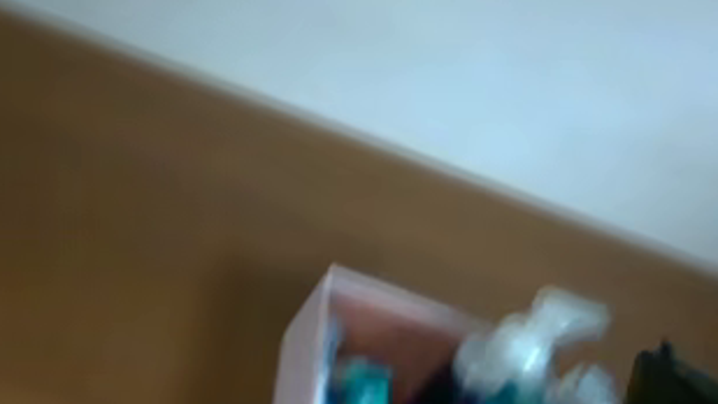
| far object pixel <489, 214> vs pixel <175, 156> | Pixel <489, 214> |
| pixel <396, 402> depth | 64.9 cm |
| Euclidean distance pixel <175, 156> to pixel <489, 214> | 37.4 cm |
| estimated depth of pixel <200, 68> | 83.0 cm |
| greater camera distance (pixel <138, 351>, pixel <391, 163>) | Pixel <391, 163> |
